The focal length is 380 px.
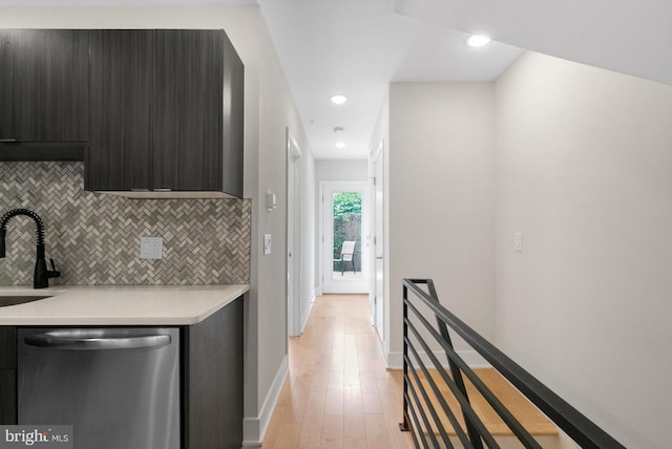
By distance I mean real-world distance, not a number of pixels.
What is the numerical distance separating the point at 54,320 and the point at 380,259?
9.94 feet

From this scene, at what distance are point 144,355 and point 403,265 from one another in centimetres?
233

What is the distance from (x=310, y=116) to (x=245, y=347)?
2991mm

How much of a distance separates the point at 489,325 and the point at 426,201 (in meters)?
1.20

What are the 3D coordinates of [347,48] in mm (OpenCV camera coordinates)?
(79, -1261, 2744)

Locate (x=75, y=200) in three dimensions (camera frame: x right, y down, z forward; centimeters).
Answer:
(-149, -13, 218)

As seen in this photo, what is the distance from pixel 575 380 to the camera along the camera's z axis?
214 cm

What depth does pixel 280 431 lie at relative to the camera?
2305mm

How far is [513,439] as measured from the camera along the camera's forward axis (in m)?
2.31

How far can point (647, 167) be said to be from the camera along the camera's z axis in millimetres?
1636

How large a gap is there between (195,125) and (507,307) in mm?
2653

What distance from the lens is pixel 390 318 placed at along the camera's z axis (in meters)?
3.31

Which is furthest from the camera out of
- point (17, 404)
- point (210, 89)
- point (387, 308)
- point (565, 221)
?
point (387, 308)

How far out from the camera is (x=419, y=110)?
11.0 feet

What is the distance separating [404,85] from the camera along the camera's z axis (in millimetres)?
3369

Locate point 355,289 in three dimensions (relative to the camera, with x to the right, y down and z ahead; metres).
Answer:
(0.36, 1.18, 7.02)

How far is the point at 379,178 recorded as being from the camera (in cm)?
410

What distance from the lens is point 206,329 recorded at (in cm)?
156

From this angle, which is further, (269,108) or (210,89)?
(269,108)

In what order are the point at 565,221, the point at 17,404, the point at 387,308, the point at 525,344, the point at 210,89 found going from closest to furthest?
the point at 17,404
the point at 210,89
the point at 565,221
the point at 525,344
the point at 387,308

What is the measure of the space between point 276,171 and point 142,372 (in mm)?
1811

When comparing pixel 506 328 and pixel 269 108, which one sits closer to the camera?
pixel 269 108

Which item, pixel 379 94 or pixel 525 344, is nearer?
pixel 525 344
